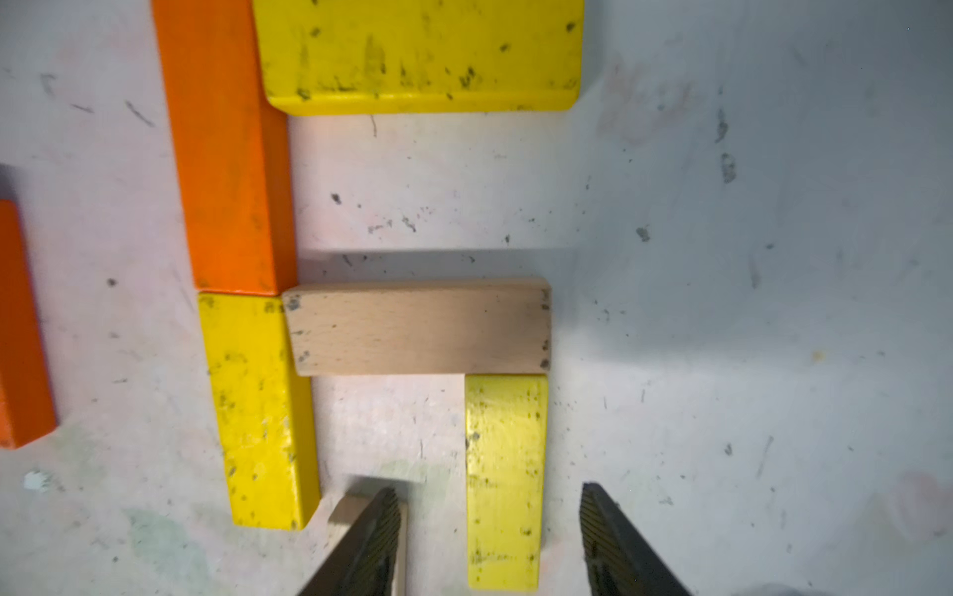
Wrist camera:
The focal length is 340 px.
I need the approach-axis distance from the fingertips to the orange wooden bar near <227, 149>. Report lengths in metres.
Answer:
0.048 meters
Say the depth of the yellow wooden bar near <261, 412>. Report lengths in metres.
Answer:
0.123 meters
how far is the yellow wooden bar near <261, 412> off the gripper centerline, left or right in metres?
Answer:
0.081 meters left
What two moves in the plane at right angles to the fingers would put the TCP in line with the orange wooden bar near <227, 149> in metres?
Answer:
0.078 meters left; 0.083 meters up
